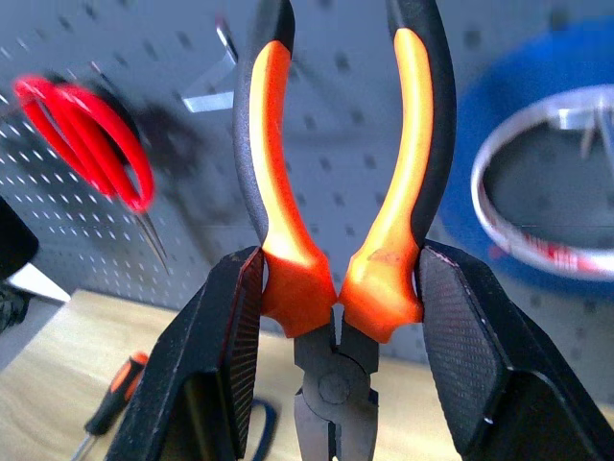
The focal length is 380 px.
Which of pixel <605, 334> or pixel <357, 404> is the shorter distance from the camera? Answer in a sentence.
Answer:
Pixel <357, 404> sits closer.
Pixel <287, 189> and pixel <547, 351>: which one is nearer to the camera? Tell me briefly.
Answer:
Closer: pixel <547, 351>
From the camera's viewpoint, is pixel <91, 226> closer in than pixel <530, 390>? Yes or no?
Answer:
No.
